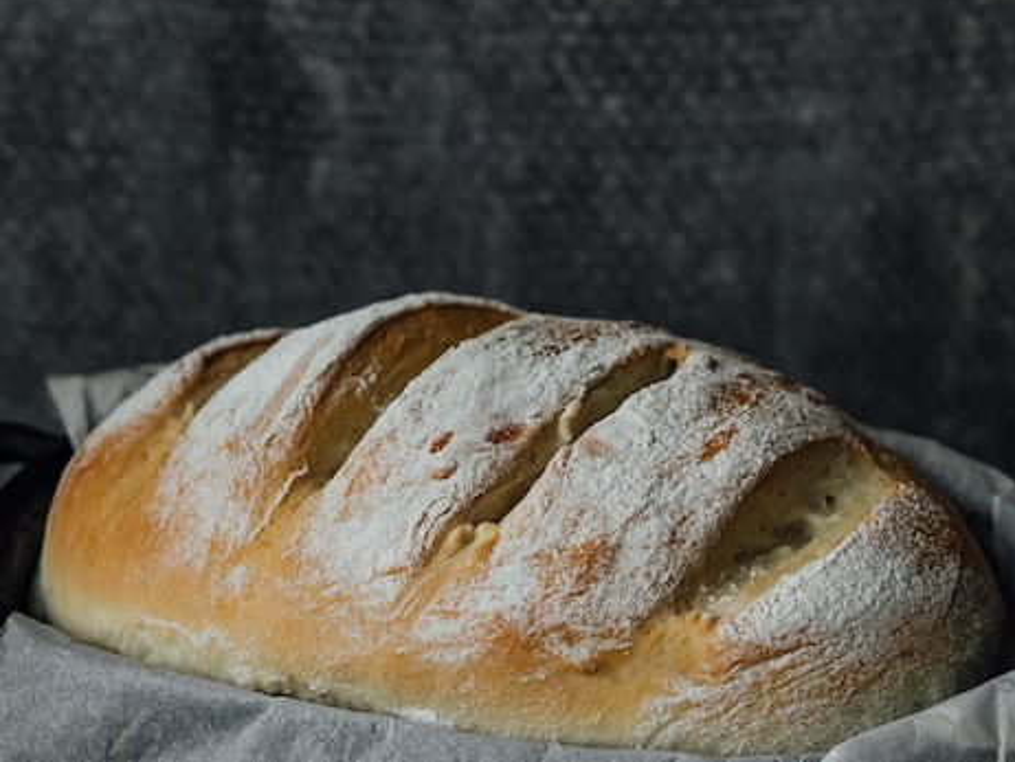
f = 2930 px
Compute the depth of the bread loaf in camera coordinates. The camera is separated from the bread loaf by 74.9 cm.
